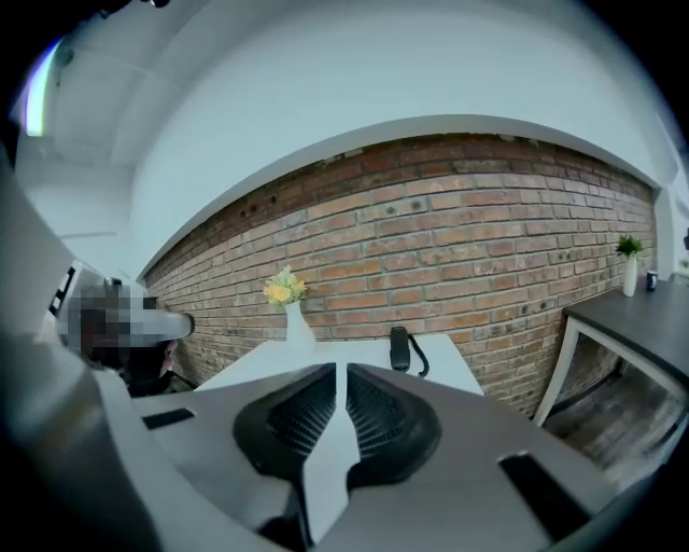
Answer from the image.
Operator: How far does the camera sit from the spot at pixel (486, 352), in cm? Reply in plain English.
Robot: The spot at pixel (486, 352) appears at a camera distance of 47 cm.
Operator: How far does the camera sit from the spot at pixel (229, 271), in cm? Reply in plain English.
Robot: The spot at pixel (229, 271) appears at a camera distance of 73 cm.
Operator: How far does the camera sit from the spot at pixel (346, 183), in cm? Reply in plain English.
Robot: The spot at pixel (346, 183) appears at a camera distance of 52 cm.
Operator: How far does the camera sit from the spot at pixel (415, 214), in cm? Reply in plain English.
Robot: The spot at pixel (415, 214) appears at a camera distance of 48 cm.
Operator: How far does the camera sit from the spot at pixel (325, 333), in cm? Reply in plain English.
Robot: The spot at pixel (325, 333) appears at a camera distance of 63 cm.
